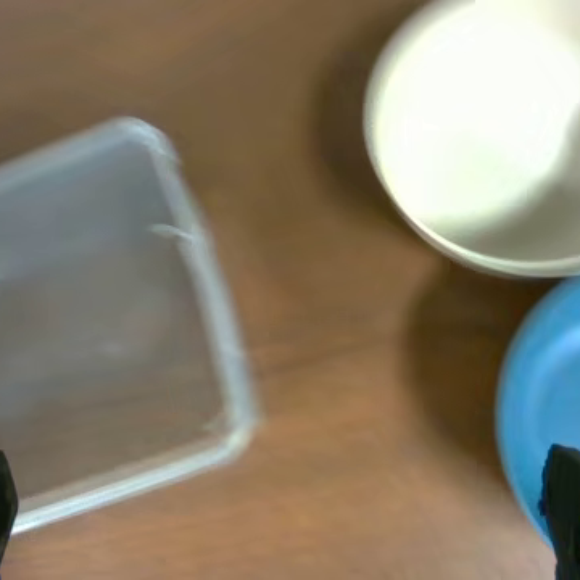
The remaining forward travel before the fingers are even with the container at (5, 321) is 0.27 m.
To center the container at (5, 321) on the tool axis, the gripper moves 0.19 m to the left and 0.11 m down.
